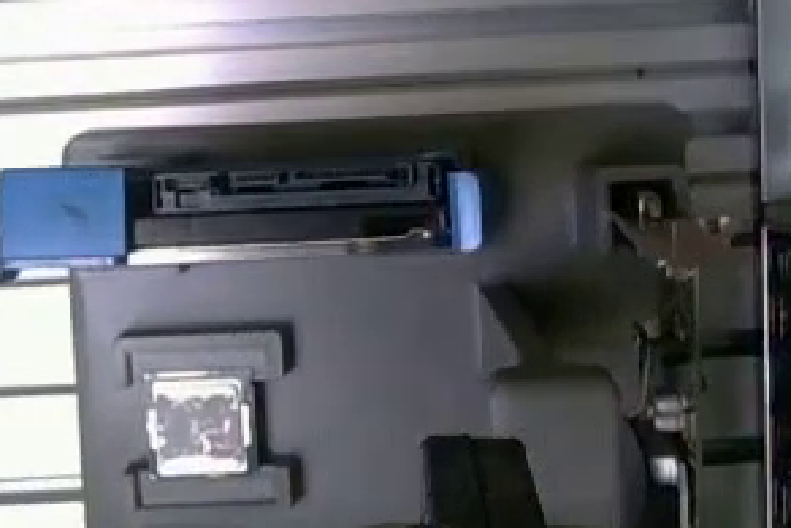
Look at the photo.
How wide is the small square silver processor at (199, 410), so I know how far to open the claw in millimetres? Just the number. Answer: 36
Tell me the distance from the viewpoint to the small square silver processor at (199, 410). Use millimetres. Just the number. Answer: 363
